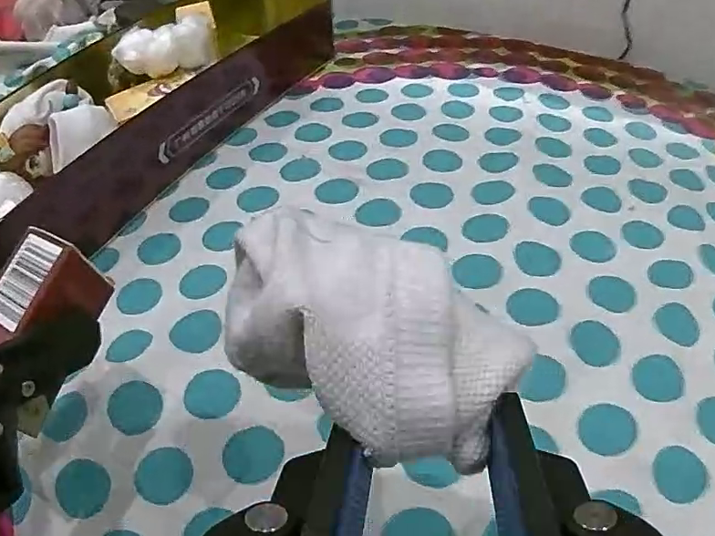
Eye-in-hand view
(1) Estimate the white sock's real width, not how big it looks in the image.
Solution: 1.5 inches.
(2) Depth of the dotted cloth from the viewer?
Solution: 10.3 inches.
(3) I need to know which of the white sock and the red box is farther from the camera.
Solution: The red box.
